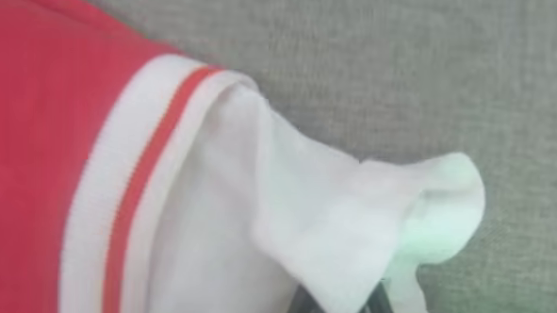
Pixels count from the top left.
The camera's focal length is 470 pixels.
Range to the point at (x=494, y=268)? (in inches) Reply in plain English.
The z-distance from the camera to the point at (x=494, y=268) is 4.3 inches.
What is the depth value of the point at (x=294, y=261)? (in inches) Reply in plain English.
The photo places the point at (x=294, y=261) at a depth of 3.5 inches.
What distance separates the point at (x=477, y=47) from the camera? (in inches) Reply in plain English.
The point at (x=477, y=47) is at a depth of 5.0 inches.
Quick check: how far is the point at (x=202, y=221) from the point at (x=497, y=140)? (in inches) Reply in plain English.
The vector from the point at (x=202, y=221) to the point at (x=497, y=140) has a length of 3.1 inches.
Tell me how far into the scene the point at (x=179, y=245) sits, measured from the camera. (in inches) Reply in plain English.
Along the camera's viewing axis, the point at (x=179, y=245) is 4.3 inches out.
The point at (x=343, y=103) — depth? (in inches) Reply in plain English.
The distance between the camera and the point at (x=343, y=103) comes out to 5.0 inches.
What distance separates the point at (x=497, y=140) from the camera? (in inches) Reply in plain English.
The z-distance from the camera to the point at (x=497, y=140) is 4.6 inches.
